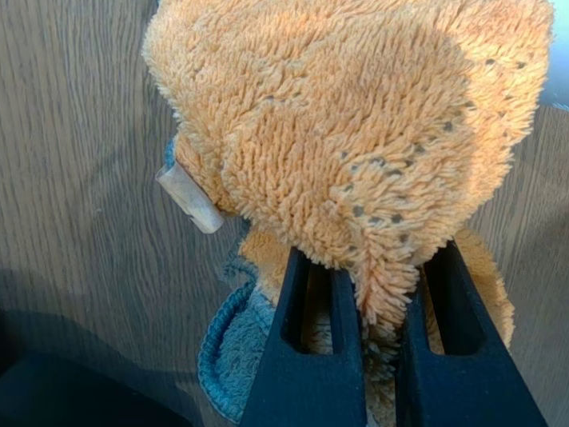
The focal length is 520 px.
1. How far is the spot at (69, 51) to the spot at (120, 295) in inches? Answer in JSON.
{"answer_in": 8.7}
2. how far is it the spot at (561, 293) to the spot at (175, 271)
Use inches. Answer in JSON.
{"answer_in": 14.6}
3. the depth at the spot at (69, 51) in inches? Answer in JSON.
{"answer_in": 15.5}
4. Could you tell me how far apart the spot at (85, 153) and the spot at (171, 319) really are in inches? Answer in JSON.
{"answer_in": 6.9}
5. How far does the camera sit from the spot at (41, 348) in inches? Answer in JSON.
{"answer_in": 20.4}
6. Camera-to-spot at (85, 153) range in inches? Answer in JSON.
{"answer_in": 16.9}
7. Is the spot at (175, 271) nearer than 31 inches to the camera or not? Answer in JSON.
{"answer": true}
